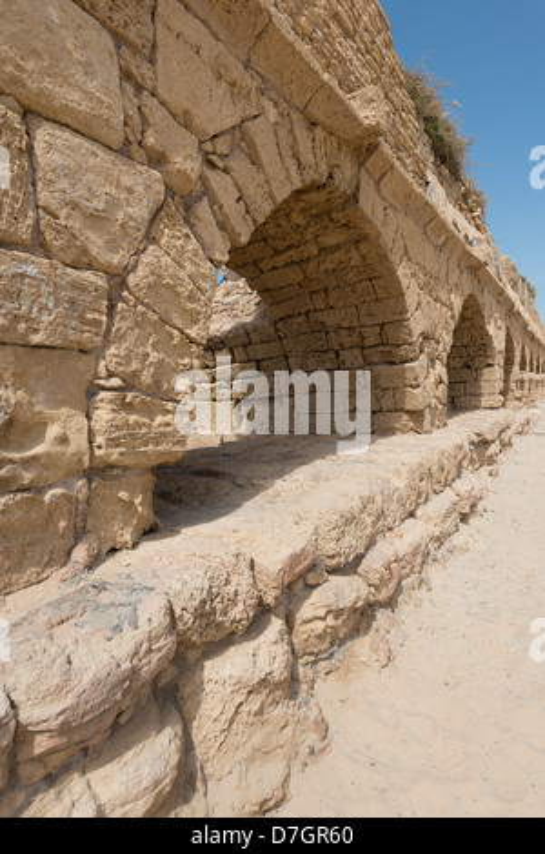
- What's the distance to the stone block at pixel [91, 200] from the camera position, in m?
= 2.01
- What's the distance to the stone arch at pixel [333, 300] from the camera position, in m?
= 4.52
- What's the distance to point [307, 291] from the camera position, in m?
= 4.55
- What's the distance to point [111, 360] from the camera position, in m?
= 2.10
